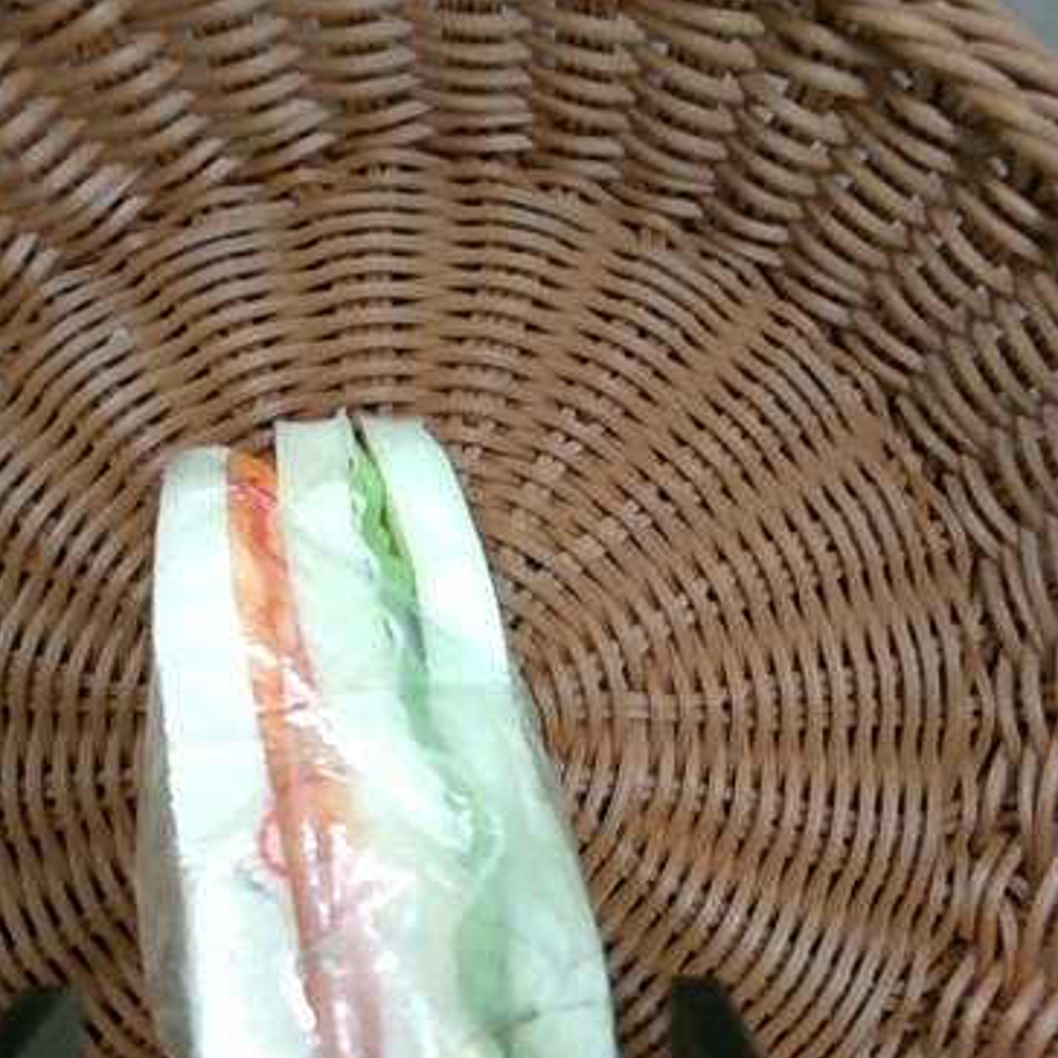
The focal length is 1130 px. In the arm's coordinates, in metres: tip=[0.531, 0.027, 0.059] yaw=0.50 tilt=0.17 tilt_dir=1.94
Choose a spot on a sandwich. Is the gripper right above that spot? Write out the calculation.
Sandwich: pixel (367, 899)
Spot straight below the gripper: (364, 956)
Error right in the image ≈ 0.001 m
Error up in the image ≈ 0.015 m
Image right, in the arm's axes = (cos(yaw), sin(yaw)) = (cos(0.50), sin(0.50)) = (0.878, 0.479)
Image up, in the arm's axes = (-sin(yaw), cos(yaw)) = (-0.479, 0.878)
Move = error right × image right + error up × image up = 0.001 × (0.878, 0.479) + 0.015 × (-0.479, 0.878) = (-0.006, 0.014) m
Goal = tip + move = (0.531, 0.027) + (-0.006, 0.014) = (0.525, 0.041) m
Length of the move = √((-0.006)² + 0.014²) = 0.015 m
Lined up (within 0.02 m)? 0.015 < 0.02, so yes
